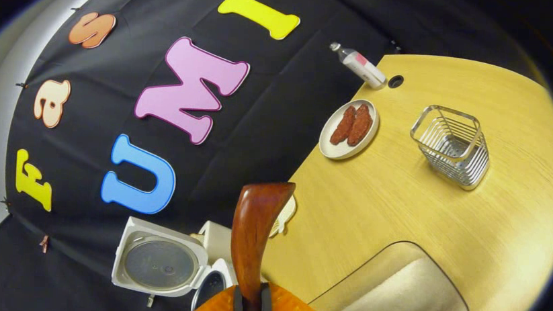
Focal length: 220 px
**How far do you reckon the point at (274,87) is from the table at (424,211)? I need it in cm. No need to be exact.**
about 62 centimeters

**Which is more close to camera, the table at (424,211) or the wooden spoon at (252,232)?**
the wooden spoon

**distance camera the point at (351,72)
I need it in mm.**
about 747 millimeters

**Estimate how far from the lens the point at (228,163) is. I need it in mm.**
about 756 millimeters

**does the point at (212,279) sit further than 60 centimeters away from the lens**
no

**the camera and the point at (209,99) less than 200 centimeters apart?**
yes

